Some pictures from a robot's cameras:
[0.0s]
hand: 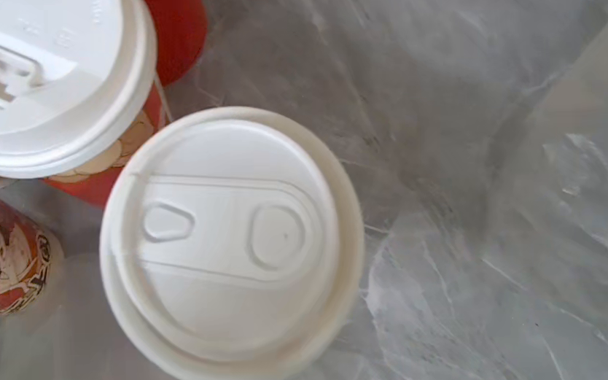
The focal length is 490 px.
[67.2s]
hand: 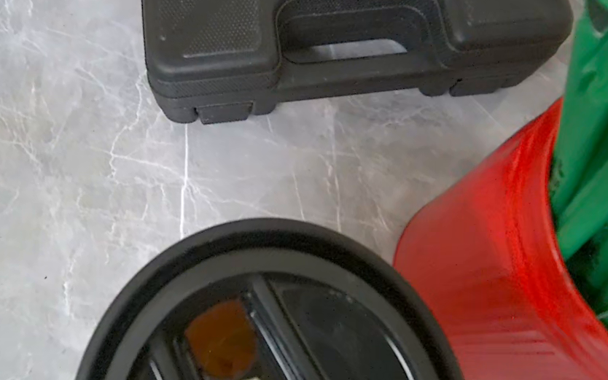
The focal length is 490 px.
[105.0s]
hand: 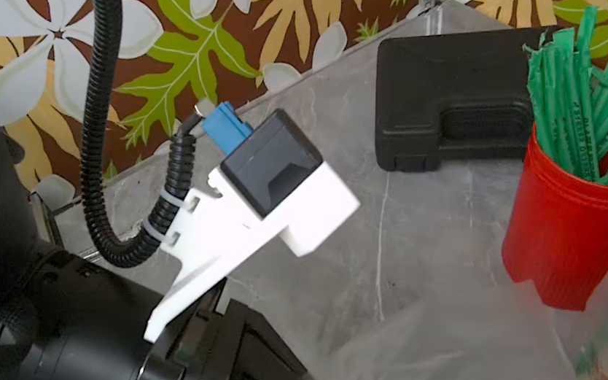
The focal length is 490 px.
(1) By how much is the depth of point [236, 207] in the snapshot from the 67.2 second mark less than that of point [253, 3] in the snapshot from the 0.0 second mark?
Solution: 0.090m
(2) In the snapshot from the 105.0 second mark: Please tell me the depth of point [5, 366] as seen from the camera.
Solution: 0.168m
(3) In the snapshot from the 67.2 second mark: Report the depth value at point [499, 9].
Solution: 0.271m
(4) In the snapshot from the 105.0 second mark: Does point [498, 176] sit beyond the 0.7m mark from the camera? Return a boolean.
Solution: false
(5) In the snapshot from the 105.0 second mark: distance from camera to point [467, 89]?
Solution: 0.595m
